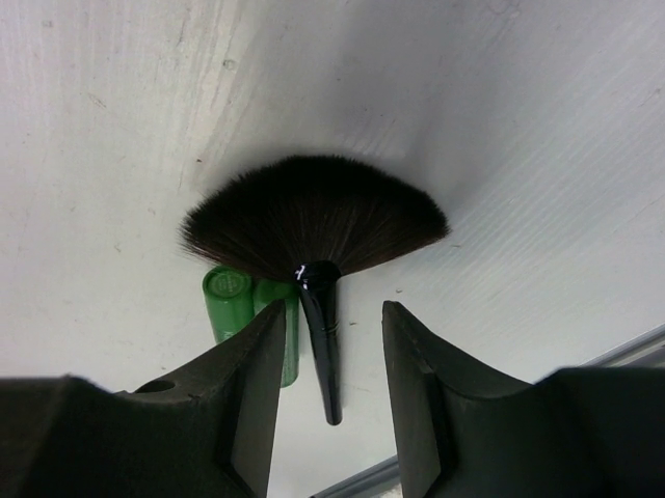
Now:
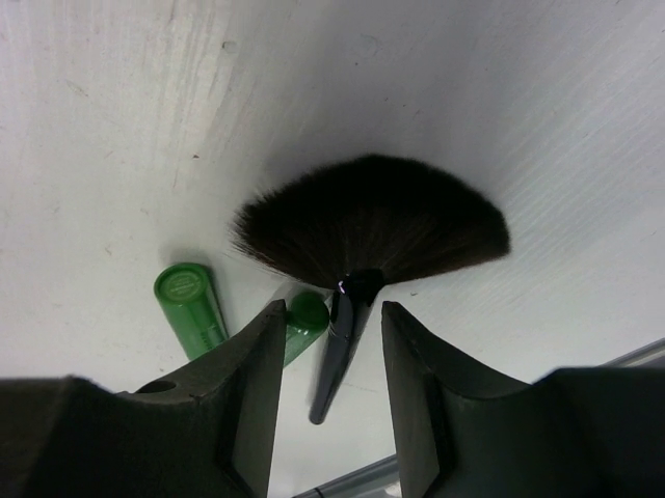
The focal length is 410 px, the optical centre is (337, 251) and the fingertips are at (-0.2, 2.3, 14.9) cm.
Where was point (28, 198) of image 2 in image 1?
[47, 199]
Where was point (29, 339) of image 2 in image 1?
[38, 337]
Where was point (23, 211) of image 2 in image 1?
[42, 210]
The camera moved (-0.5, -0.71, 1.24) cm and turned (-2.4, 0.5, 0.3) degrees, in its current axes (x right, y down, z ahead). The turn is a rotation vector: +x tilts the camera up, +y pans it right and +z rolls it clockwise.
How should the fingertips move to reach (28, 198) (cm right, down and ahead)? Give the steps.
Same point in image 1: (47, 199)
Lens distortion: small
With the camera's turn undone = (47, 199) rotated by (2.4, -0.5, -0.3) degrees = (39, 183)
Parallax in y = 183 - 198 = -15 px
Pixels from centre = 183 - 251 = -68 px
Depth = (focal length × move down - pixels from centre × move ahead) / parallax = (410 × (-0.71) - (-68) × 1.24) / (-15) = (-291.1 - (-84.32)) / (-15) = -206.78 / (-15) = 13.8 cm
Right of the camera ≈ -10.6 cm
Down from the camera ≈ -1.8 cm
Offset = (right, down, depth) - fingertips = (-10.6, -1.8, 13.8) - (-0.2, 2.3, 14.9) = (-10.4, -4.1, -1.1) cm
Between the fingers? no
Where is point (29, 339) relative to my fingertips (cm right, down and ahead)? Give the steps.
Same point in image 1: (38, 337)
Lens distortion: small
With the camera's turn undone = (38, 337) rotated by (2.4, -0.5, -0.3) degrees = (35, 321)
Parallax in y = 321 - 339 = -18 px
Pixels from centre = 321 - 251 = 70 px
Depth = (focal length × move down - pixels from centre × move ahead) / parallax = (410 × (-0.71) - 70 × 1.24) / (-18) = (-291.1 - 86.8) / (-18) = -377.9 / (-18) = 21.0 cm
Right of the camera ≈ -16.0 cm
Down from the camera ≈ 4.6 cm
Offset = (right, down, depth) - fingertips = (-16.0, 4.6, 21.0) - (-0.2, 2.3, 14.9) = (-15.8, 2.3, 6.1) cm
Between the fingers? no
